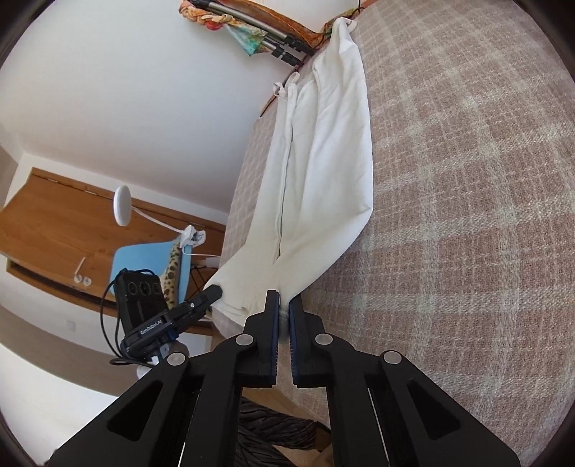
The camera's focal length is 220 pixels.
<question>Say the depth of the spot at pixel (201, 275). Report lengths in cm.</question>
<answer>About 100.8 centimetres</answer>
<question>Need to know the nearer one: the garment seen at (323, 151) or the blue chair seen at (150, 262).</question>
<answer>The garment</answer>
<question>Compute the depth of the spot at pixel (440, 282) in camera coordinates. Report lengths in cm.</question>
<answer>About 9.0 centimetres</answer>
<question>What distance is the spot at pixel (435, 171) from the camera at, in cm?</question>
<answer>About 10.6 centimetres</answer>
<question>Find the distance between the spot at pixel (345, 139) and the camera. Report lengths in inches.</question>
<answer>About 7.2 inches</answer>
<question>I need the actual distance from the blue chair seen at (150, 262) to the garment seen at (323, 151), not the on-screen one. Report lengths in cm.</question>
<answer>About 101.1 centimetres</answer>
